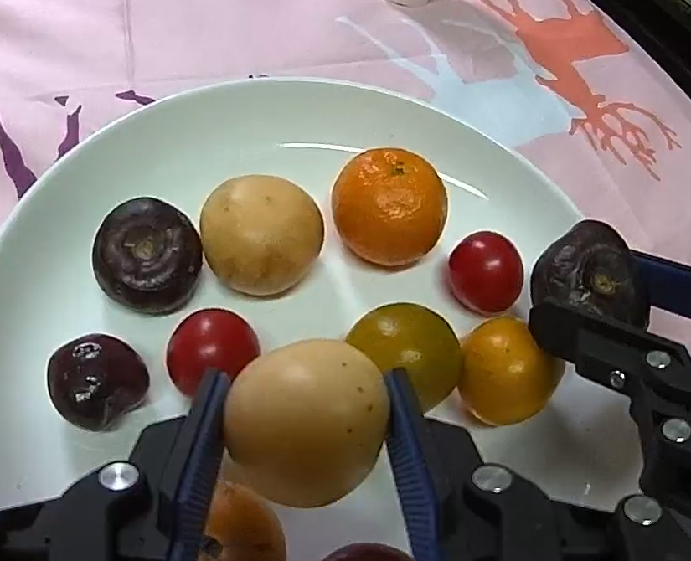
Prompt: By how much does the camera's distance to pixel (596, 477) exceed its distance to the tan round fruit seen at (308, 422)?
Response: 76 mm

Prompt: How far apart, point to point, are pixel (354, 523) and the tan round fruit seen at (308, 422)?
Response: 84 mm

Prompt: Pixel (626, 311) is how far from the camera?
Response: 154 mm

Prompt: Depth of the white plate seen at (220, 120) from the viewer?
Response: 211 mm

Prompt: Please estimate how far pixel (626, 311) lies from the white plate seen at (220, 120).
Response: 178 mm

